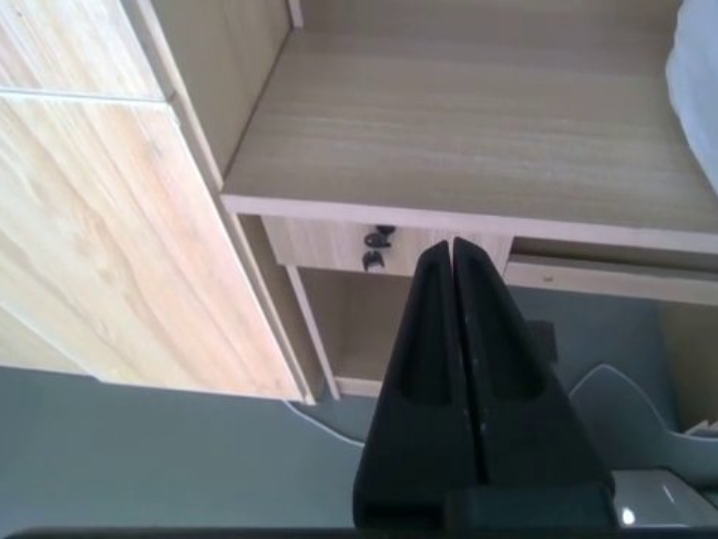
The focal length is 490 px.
Q: what depth is the spot at (284, 500) at
Use millimeters.
A: Approximately 1070 mm
Q: Find the distance between the spot at (269, 434) and the spot at (702, 339). Use millimeters.
A: Approximately 1006 mm
Q: ok so the spot at (127, 189) and the spot at (269, 434), which one is further away from the camera in this shot
A: The spot at (269, 434)
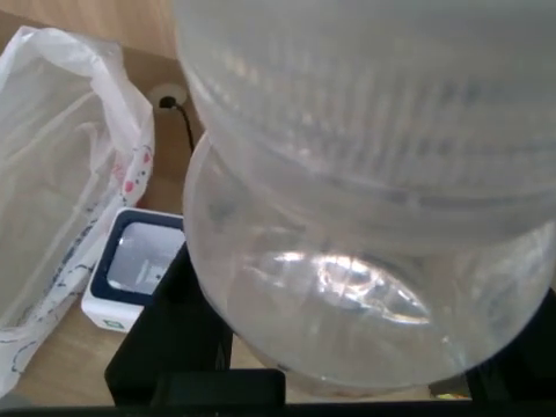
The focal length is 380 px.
Q: what depth is the spot at (46, 311) at
Use millimeters.
A: Approximately 364 mm
Q: Find the distance between the spot at (33, 176) and the spot at (51, 100). Use millimeters.
A: Approximately 98 mm
Q: ok so the spot at (105, 298) and the spot at (51, 100), which one is further away from the camera in this shot
A: The spot at (51, 100)
